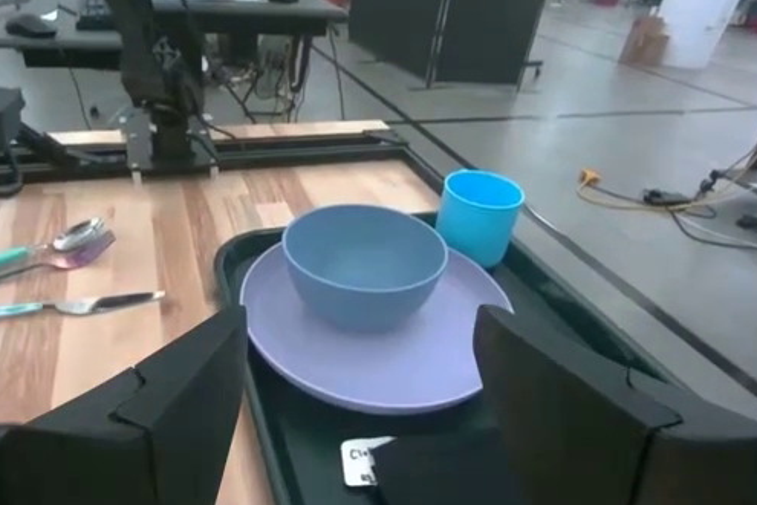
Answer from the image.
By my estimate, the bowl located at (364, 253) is 51 cm from the camera.
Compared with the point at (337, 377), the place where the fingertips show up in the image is higher.
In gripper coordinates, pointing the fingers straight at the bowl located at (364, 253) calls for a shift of 4 cm to the right and 14 cm down.
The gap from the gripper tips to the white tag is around 28 cm.
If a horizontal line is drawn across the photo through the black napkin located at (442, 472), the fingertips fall above it.
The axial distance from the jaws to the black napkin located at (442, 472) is 17 cm.
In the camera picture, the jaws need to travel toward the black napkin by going down.
